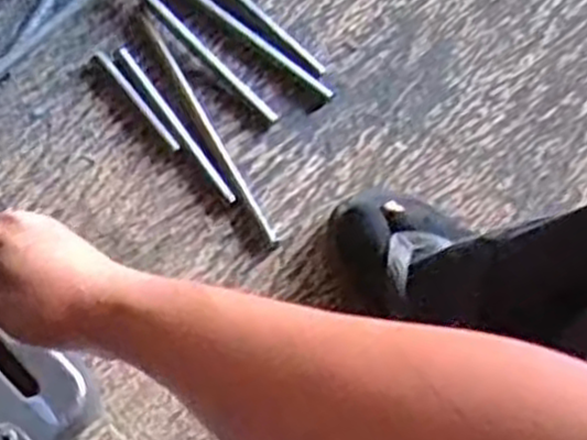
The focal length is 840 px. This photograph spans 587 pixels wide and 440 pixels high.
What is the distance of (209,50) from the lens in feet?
2.36

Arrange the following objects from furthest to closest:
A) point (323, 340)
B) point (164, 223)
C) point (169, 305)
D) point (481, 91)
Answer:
point (481, 91) > point (164, 223) > point (169, 305) > point (323, 340)

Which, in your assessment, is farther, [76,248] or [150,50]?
[150,50]

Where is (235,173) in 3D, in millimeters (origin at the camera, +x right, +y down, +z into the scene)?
(-49, -39, 694)

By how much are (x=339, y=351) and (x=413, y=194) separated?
16.35 inches

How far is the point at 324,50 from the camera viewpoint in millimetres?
746

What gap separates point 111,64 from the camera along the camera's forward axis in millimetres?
695

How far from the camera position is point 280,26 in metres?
0.74

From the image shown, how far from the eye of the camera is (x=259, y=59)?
28.57 inches

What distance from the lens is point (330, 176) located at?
719 mm

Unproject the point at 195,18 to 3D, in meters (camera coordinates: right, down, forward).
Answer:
(-0.085, -0.177, 0.724)

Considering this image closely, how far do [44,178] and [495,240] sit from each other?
37.0 cm

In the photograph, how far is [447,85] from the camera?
2.490 feet

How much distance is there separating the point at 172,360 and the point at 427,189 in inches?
16.14

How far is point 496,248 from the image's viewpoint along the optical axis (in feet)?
1.60

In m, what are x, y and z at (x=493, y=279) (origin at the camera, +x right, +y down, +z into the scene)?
(0.111, 0.034, 0.493)

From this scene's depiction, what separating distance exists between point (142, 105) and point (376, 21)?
22.5 centimetres

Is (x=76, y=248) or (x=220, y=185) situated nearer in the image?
(x=76, y=248)

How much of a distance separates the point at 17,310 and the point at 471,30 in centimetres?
52.2

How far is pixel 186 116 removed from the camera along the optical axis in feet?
2.30

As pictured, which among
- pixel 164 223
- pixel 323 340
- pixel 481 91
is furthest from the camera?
pixel 481 91

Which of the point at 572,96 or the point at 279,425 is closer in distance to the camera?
the point at 279,425

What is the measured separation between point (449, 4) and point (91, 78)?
32.8 centimetres
